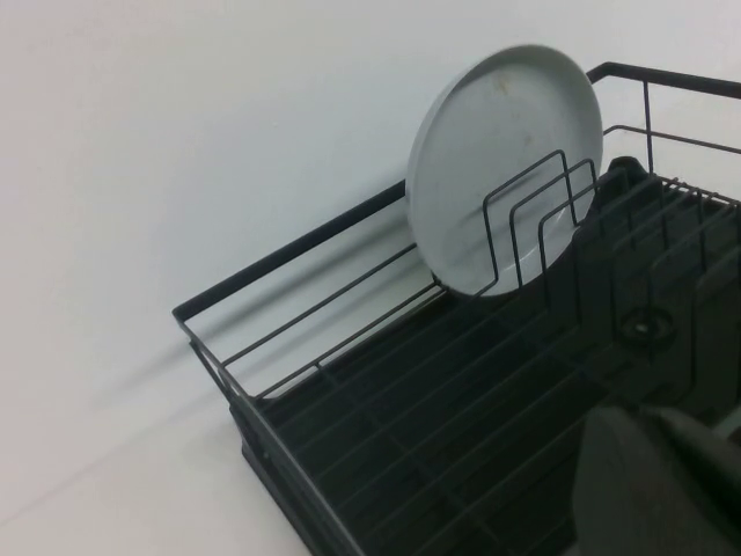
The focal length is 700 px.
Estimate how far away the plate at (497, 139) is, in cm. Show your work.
True span ≈ 18.4 cm
Edge pixels: (462, 292), (544, 47)
Span in pixels = √((544 - 462)² + (292 - 47)²) = 258 px
Distance = focal length × true span / span in pixels = 700 × 18.4 / 258 = 49.9 cm
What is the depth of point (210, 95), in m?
0.485
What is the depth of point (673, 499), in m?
0.082
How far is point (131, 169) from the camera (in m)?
0.476
